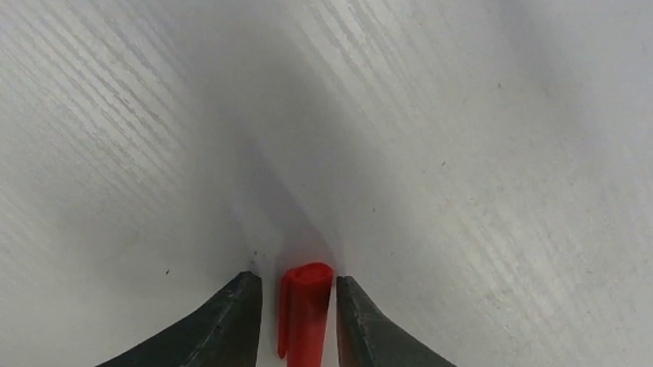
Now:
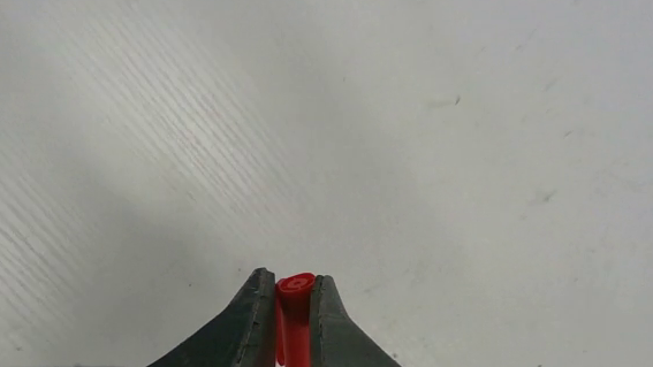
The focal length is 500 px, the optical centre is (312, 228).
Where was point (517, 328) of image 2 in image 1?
out of view
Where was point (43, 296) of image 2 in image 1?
out of view
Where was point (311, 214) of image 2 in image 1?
[395, 165]
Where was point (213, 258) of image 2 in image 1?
[203, 234]
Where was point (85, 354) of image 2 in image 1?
[5, 364]
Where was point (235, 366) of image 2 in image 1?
on the gripper
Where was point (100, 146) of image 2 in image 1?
out of view
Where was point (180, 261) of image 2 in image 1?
[142, 237]
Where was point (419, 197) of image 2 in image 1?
[627, 140]
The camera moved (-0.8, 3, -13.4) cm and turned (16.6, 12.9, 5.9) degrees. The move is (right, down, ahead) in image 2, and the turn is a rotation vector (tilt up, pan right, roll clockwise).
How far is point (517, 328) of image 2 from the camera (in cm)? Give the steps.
In image 1: out of view, so can't triangulate
Estimated depth ≈ 33.9 cm
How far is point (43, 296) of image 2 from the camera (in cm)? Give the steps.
In image 1: out of view, so can't triangulate
Estimated depth ≈ 23.4 cm
